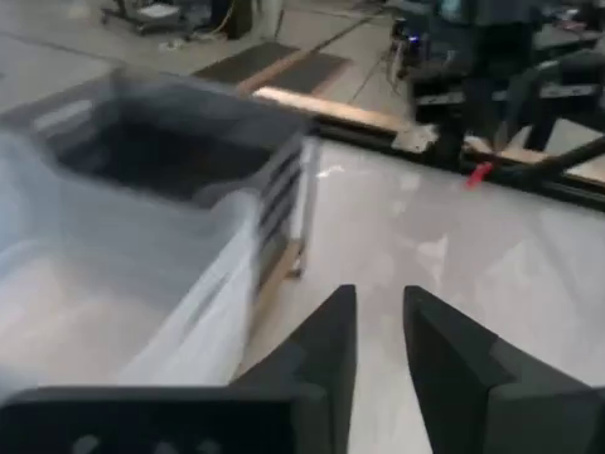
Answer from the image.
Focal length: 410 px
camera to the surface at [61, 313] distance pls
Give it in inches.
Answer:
I'd say 13.8 in.
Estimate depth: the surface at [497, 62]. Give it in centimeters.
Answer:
That's 38.0 cm.
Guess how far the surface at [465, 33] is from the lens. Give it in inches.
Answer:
It's roughly 14.9 in from the lens.
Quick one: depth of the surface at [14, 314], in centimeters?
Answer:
It's about 34.3 cm away.
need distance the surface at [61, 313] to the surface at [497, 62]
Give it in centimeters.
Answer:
They're about 45.0 cm apart.
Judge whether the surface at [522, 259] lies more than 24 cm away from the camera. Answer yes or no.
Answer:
Yes
